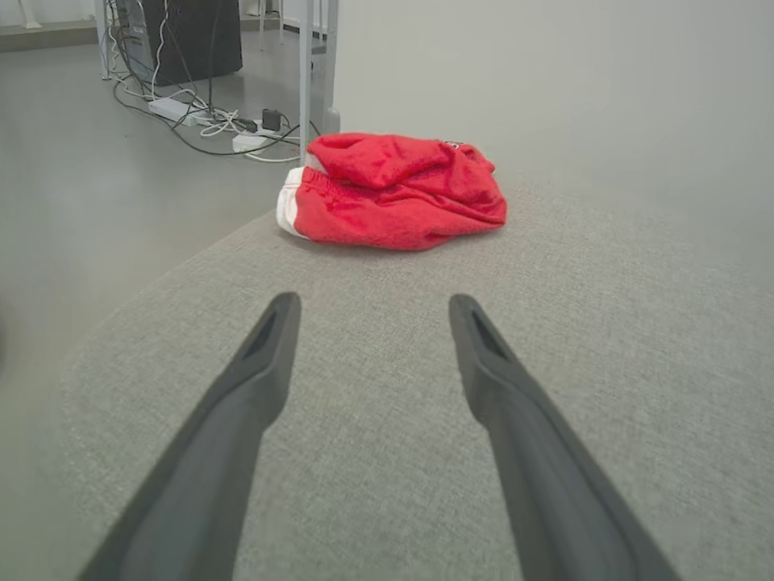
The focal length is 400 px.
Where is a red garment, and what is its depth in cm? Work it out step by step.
Position in the image: (397, 192)
Edge pixels: (285, 182), (506, 202)
Size in the image = sqrt((506 - 285)**2 + (202 - 182)**2) = 222 px
Physical size ~ 16.9 cm
Depth = focal length * physical size / size in the image = 400 * 16.9 / 222 = 30.5 cm
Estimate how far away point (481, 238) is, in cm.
30.3
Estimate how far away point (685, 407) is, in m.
0.194
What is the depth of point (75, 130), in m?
1.352
